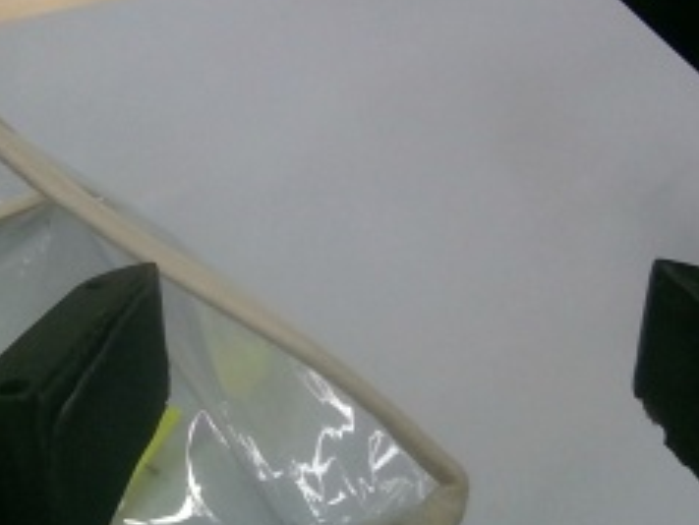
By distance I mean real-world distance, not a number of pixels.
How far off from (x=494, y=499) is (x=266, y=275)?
0.171 meters

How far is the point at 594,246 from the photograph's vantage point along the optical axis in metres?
0.450

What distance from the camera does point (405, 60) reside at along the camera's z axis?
49.0cm

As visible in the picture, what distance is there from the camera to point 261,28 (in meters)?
0.460

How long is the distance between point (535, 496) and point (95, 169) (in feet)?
0.994

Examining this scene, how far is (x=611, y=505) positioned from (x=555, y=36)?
397mm

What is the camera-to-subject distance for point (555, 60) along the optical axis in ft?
1.799

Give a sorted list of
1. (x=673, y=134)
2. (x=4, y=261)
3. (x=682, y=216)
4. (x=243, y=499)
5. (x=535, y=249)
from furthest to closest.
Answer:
(x=673, y=134) > (x=682, y=216) > (x=535, y=249) > (x=4, y=261) > (x=243, y=499)

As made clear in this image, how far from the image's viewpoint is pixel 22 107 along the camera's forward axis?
368 mm

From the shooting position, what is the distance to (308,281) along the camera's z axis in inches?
14.47

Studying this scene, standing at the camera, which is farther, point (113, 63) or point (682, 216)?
point (682, 216)

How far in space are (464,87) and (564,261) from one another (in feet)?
0.517

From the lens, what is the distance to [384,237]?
15.72 inches

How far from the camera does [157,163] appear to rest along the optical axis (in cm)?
37.7

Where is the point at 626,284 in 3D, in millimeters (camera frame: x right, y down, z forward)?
(190, 15, 441)

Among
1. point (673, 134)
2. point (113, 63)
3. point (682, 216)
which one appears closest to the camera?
point (113, 63)

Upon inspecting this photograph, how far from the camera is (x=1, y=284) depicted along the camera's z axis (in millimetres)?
311

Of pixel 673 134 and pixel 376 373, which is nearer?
pixel 376 373

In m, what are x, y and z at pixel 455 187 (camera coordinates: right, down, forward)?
(0.072, -0.052, 0.440)

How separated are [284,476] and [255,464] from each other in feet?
0.051

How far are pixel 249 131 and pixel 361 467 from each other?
21.9cm

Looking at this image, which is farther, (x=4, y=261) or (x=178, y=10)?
(x=178, y=10)

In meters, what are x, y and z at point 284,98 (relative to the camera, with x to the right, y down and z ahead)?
(-0.044, -0.111, 0.433)
